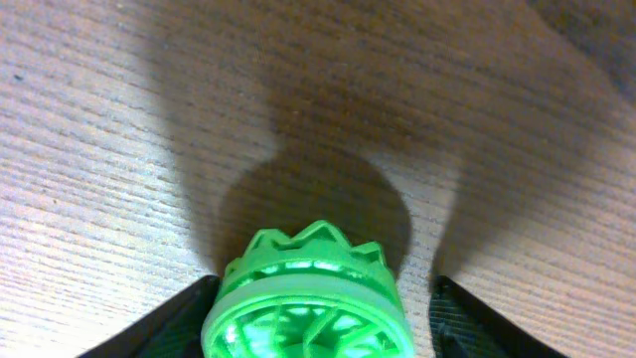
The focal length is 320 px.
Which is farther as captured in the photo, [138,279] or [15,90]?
[138,279]

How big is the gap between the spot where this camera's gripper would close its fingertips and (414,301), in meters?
0.03

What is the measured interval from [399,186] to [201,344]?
64 mm

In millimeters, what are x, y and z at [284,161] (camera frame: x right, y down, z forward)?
(-9, -4, 79)

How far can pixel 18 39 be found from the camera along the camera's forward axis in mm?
66

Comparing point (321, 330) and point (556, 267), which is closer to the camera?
point (321, 330)

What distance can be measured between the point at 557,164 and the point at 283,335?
0.256 feet

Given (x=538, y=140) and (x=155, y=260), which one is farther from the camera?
(x=155, y=260)

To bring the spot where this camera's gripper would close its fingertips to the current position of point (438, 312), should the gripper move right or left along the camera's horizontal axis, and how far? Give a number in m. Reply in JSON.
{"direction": "right", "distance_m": 0.034}

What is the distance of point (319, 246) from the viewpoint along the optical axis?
0.07 meters

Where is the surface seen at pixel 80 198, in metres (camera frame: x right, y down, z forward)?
(-0.065, 0.005, 0.086)

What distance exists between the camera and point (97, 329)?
0.375ft

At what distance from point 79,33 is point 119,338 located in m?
0.06

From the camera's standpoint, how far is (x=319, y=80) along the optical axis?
0.227 feet

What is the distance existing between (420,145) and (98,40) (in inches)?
2.88

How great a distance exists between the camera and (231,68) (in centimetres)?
6.8

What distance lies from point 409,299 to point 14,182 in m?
0.12

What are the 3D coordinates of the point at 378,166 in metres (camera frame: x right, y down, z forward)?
(0.014, -0.003, 0.079)

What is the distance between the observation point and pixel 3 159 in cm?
8.0

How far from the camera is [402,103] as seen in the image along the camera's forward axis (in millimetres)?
71

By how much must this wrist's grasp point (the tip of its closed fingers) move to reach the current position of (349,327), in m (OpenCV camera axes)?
(0.007, 0.000, -0.021)

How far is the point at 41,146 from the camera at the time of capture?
7.8 cm

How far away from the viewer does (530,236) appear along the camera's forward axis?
0.09 m

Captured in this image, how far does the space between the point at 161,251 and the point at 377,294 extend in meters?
0.06
